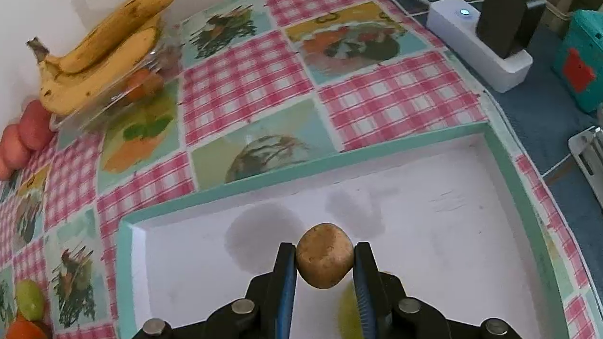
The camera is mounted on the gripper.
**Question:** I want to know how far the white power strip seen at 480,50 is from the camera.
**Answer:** The camera is 21.7 cm from the white power strip seen at 480,50.

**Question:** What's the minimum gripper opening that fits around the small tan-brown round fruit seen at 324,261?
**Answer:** It measures about 2.3 cm.

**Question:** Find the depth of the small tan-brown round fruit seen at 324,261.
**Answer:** Its depth is about 10.7 cm.

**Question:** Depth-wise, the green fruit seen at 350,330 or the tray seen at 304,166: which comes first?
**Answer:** It's the green fruit.

